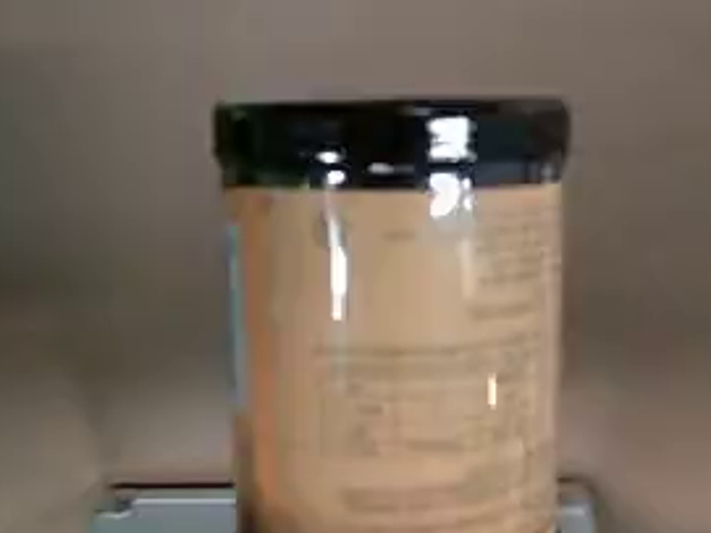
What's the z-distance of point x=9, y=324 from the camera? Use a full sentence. The estimated depth of point x=9, y=324 from the camera is 18.6 inches.
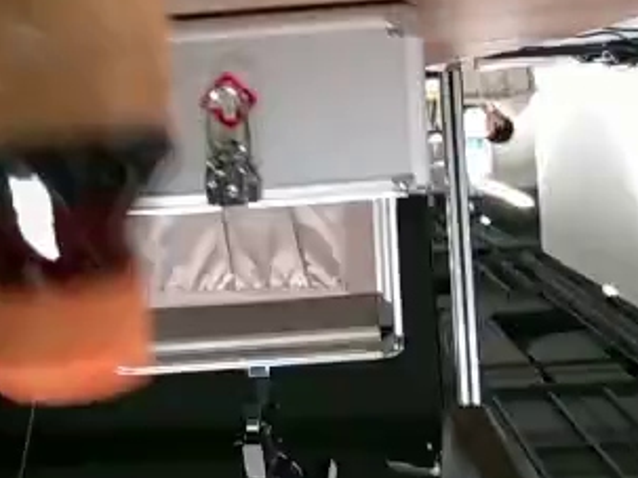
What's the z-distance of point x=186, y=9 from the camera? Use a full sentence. The estimated depth of point x=186, y=9 from the camera is 18.2 inches.
